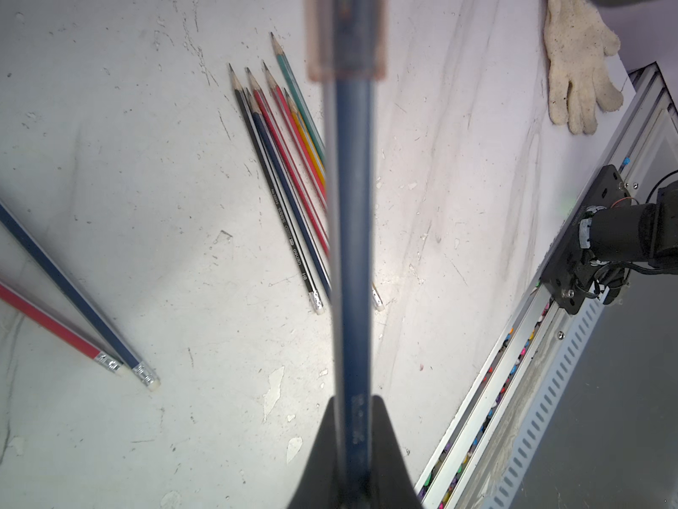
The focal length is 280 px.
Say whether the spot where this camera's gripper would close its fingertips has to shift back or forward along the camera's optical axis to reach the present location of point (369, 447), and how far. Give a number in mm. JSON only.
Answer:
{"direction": "back", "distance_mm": 33}

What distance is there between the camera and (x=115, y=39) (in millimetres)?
196

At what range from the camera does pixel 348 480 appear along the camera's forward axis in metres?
0.062

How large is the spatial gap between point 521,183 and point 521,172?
0.012 metres

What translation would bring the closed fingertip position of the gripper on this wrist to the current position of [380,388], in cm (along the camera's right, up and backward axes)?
(3.1, -6.4, -16.2)

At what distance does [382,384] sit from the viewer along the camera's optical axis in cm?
25.8

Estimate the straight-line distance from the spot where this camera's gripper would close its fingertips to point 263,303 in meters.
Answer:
0.145

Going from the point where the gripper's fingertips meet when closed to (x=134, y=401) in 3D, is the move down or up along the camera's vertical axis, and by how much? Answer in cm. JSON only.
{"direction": "down", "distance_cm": 4.1}

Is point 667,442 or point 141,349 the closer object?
point 141,349

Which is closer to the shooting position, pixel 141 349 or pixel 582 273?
pixel 141 349

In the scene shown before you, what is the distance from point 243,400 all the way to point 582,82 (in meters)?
0.510

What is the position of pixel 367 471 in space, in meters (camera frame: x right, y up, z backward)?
(0.006, -0.045, -0.063)

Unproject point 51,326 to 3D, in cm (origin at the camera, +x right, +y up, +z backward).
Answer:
(-16.9, -4.0, -18.2)

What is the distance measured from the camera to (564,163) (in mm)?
345

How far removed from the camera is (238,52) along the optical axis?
22.0 centimetres

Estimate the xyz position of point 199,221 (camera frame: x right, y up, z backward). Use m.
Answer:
(-0.098, 0.022, -0.211)

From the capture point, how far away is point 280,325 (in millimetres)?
229

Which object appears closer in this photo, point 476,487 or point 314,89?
point 314,89

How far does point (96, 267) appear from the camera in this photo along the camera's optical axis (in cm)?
19.3

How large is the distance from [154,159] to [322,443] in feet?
0.686

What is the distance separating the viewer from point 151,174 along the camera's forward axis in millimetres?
202

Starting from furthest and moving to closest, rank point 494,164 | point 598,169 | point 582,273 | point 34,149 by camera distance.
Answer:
point 598,169 > point 582,273 > point 494,164 > point 34,149

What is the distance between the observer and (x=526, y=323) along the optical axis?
1.062 feet

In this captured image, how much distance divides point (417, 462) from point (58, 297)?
306 mm

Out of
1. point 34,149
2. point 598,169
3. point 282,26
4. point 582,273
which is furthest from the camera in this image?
point 598,169

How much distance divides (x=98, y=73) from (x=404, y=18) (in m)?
0.252

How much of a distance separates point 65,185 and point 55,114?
0.132 ft
